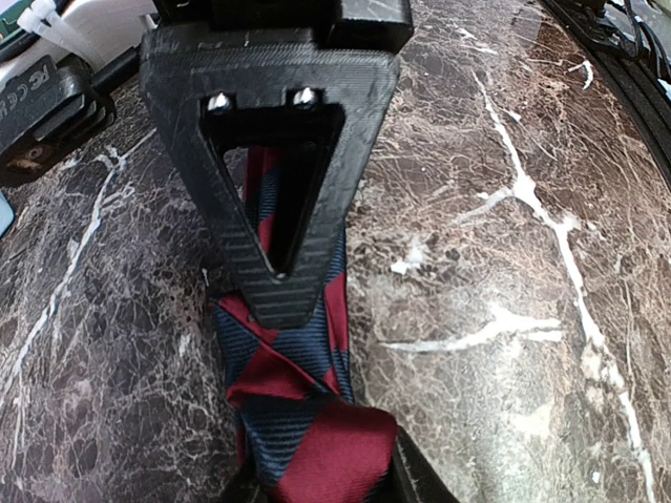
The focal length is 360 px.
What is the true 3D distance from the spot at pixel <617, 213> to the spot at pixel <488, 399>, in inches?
approximately 4.7 inches
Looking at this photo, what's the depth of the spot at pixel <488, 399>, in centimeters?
approximately 11.1 centimeters
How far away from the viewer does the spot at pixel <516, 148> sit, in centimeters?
approximately 16.8 centimeters
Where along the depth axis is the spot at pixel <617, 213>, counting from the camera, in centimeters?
approximately 14.5 centimeters
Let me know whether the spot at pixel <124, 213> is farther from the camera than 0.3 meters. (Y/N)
N
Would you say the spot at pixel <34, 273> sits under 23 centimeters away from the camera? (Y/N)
Y
